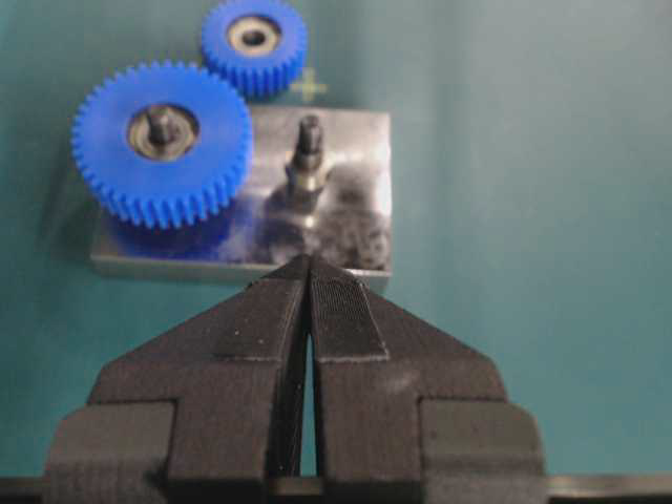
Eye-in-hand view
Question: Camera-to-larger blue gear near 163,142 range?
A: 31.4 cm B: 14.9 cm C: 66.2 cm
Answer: A

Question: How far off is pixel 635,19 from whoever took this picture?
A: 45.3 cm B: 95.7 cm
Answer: A

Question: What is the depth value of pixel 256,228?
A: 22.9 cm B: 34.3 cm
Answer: B

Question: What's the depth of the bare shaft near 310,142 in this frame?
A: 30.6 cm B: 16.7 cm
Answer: A

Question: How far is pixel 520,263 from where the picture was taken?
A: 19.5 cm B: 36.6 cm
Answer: B

